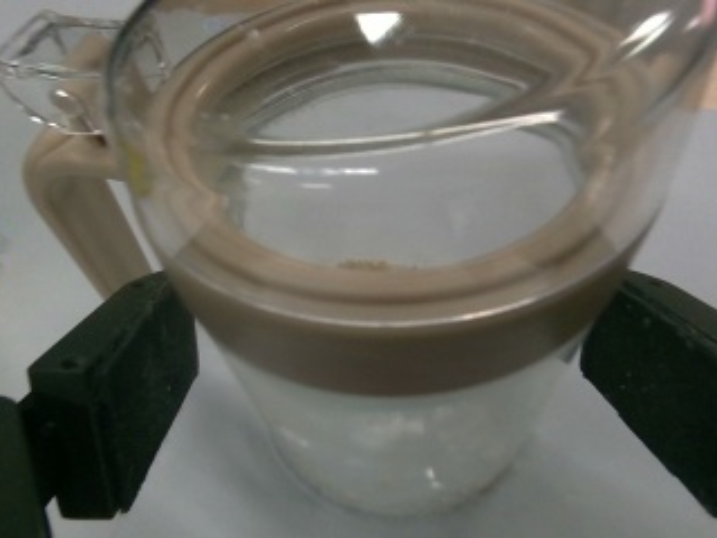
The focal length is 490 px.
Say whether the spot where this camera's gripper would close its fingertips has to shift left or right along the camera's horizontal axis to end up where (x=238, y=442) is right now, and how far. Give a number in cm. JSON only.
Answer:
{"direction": "left", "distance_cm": 4.1}

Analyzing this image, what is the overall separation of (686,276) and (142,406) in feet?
0.542

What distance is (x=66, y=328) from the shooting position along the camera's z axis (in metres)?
0.170

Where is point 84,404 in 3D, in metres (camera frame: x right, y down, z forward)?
(-0.036, 0.018, 0.062)

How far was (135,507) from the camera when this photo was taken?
130 millimetres

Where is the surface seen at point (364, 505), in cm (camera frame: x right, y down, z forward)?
(0.1, 5.2, 10.7)

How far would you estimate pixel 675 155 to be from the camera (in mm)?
197

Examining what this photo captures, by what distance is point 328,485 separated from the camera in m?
0.124

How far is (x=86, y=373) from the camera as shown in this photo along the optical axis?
0.062 metres

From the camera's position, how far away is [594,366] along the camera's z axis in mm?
92

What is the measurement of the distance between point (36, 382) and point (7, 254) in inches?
6.62

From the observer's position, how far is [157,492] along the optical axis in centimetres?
13.3

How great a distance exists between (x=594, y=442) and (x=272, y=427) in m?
0.087

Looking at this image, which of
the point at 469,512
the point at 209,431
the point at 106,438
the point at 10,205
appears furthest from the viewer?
the point at 10,205

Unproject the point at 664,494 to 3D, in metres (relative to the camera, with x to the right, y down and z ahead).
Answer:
(0.076, 0.056, 0.121)

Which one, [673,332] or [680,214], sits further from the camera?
[680,214]

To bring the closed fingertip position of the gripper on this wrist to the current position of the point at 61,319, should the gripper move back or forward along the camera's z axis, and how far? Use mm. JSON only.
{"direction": "forward", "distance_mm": 60}

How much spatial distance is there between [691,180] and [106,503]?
21.1 centimetres

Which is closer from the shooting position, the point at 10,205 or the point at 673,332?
the point at 673,332

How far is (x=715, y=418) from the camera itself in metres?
0.068

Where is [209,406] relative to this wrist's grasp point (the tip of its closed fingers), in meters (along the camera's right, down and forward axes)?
(-0.052, 0.035, 0.034)

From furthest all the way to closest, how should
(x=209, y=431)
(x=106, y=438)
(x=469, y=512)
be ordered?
(x=209, y=431) → (x=469, y=512) → (x=106, y=438)

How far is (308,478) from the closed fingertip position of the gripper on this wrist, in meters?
0.057

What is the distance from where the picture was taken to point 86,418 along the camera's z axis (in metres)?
0.063

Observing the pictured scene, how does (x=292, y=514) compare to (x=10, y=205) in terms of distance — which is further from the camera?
(x=10, y=205)

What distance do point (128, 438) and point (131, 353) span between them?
0.040 feet
